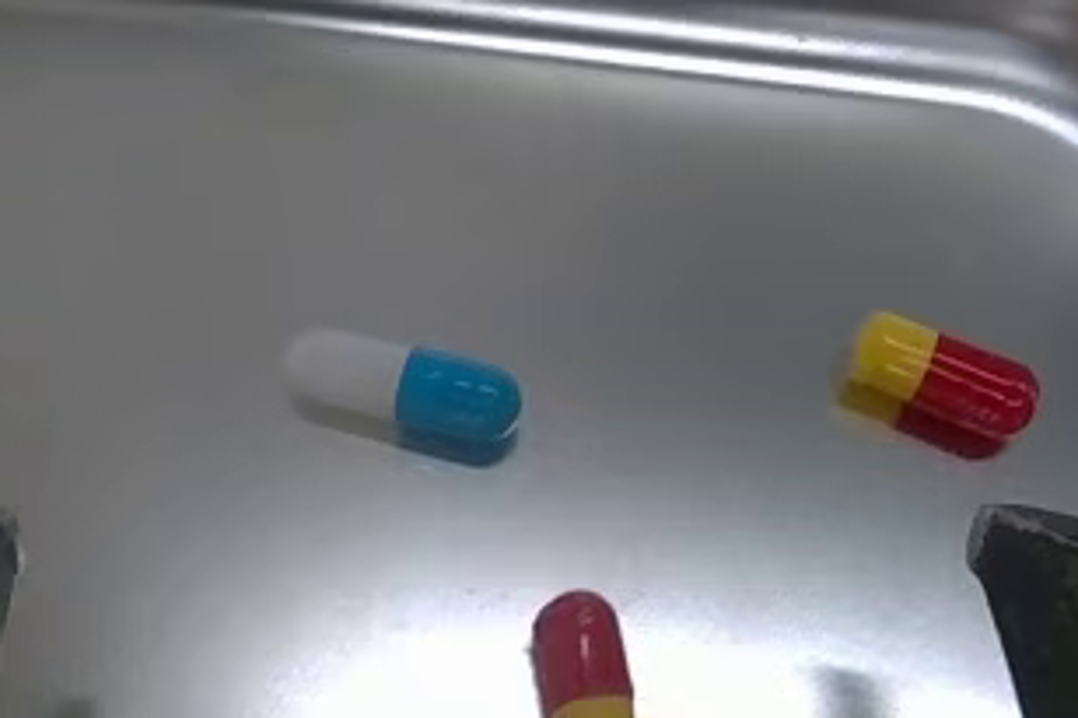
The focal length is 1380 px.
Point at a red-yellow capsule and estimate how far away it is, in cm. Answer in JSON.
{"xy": [950, 383], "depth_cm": 12.9}
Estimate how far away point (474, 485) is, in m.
0.134
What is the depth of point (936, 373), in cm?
12.9
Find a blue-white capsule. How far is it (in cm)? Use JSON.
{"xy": [442, 401], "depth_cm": 13.0}
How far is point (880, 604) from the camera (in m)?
0.125
